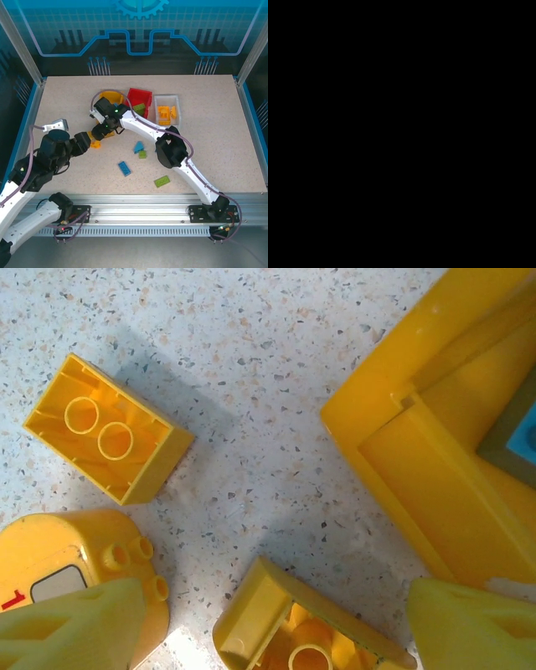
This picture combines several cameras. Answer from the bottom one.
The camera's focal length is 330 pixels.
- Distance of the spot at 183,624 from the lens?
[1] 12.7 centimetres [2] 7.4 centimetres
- 1
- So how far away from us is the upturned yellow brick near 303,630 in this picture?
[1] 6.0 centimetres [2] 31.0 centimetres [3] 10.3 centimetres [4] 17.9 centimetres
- 3
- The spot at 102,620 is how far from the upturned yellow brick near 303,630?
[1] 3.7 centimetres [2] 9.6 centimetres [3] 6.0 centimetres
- 3
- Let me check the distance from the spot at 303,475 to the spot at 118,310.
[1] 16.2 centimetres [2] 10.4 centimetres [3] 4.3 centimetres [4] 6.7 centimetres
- 2
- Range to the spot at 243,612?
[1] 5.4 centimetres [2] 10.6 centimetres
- 2
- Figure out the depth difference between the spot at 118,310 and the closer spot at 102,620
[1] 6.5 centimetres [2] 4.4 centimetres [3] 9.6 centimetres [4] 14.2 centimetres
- 1
